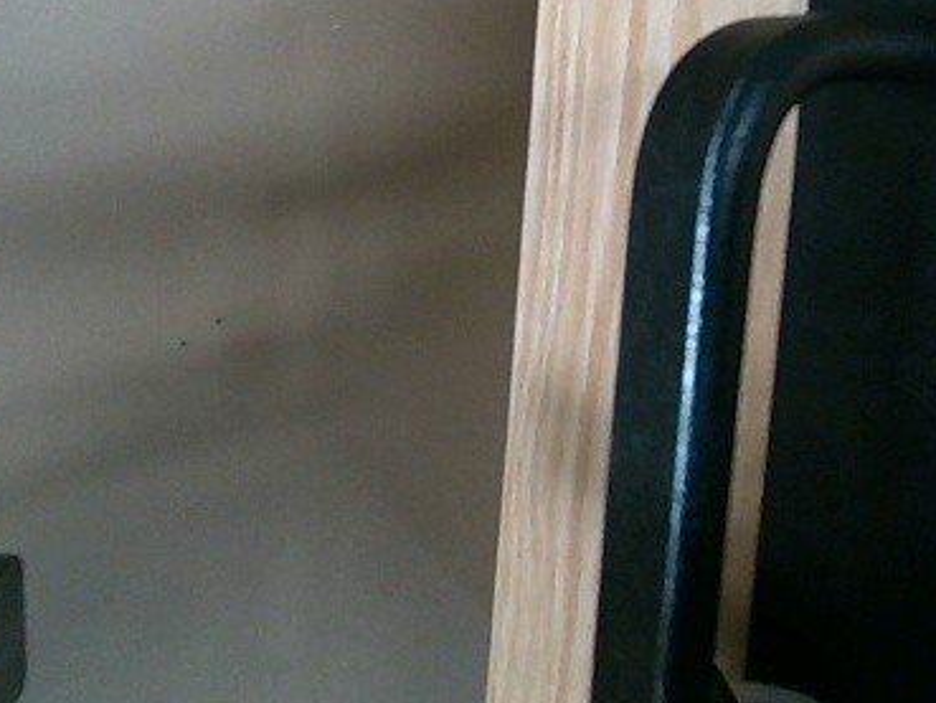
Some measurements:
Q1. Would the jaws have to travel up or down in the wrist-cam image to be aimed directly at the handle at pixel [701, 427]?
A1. Up.

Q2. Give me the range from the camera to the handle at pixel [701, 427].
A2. 9.8 cm.

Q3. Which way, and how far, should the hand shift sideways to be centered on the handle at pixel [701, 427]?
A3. Right: 4.4 cm.

